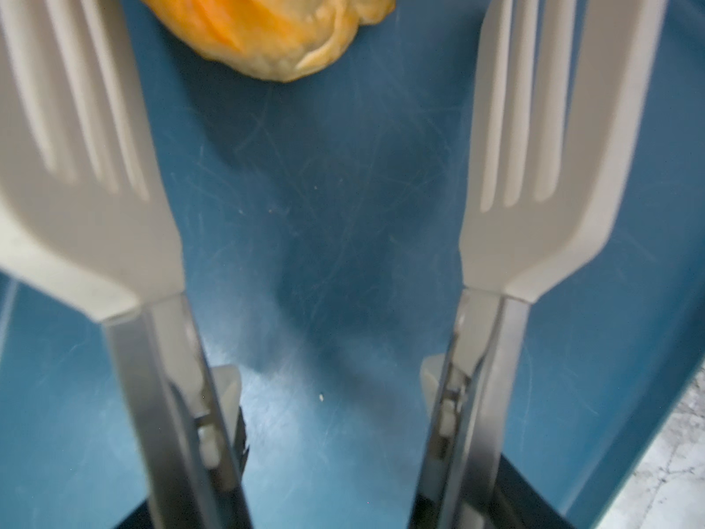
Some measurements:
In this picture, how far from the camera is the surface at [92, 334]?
101mm.
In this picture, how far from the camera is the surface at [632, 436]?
146mm.
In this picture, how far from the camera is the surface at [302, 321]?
110mm.
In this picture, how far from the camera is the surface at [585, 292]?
126mm.
